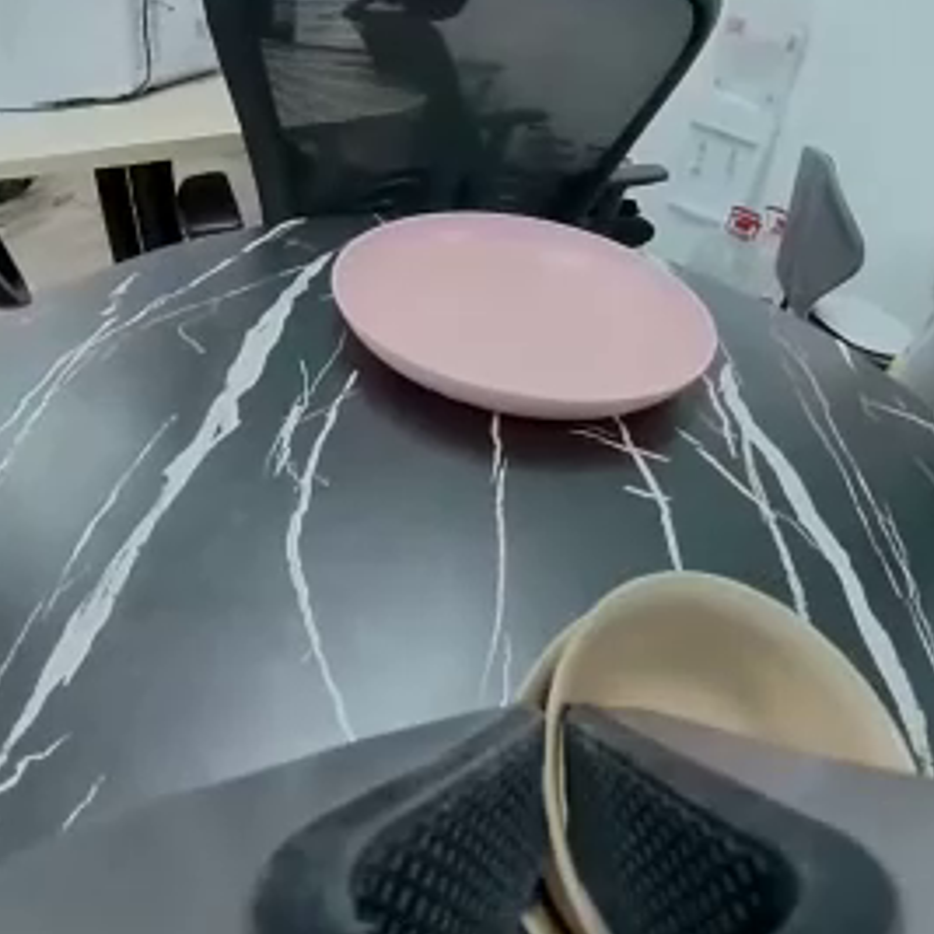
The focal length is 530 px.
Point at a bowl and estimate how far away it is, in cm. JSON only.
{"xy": [736, 655], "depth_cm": 14.5}
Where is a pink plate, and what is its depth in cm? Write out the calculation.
Pixel: (522, 316)
Edges: (329, 278), (713, 355)
Size in the image = sqrt((713 - 329)**2 + (355 - 278)**2) = 392 px
True size ~ 23.6 cm
Depth = focal length * true size / size in the image = 530 * 23.6 / 392 = 31.9 cm
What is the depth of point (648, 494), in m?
0.260
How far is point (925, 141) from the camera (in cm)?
144.6
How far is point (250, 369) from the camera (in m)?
0.271
